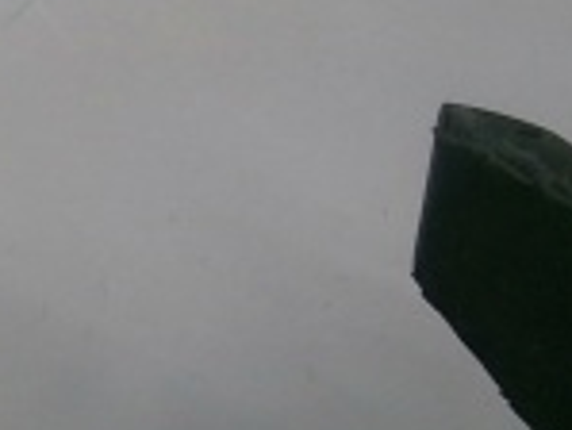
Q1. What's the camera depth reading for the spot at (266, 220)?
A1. It's 0.185 metres away.

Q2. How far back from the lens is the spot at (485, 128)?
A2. Somewhere near 0.102 metres.

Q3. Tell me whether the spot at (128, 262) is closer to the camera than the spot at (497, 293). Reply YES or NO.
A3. NO

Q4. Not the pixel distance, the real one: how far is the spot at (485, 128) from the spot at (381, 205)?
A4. Estimated: 0.089 metres.

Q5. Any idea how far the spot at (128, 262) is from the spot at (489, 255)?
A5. Around 0.093 metres.

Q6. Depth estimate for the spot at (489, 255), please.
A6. It's about 0.098 metres away.

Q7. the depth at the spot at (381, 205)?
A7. Estimated at 0.190 metres.

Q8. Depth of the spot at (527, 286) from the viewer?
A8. 0.093 metres or so.

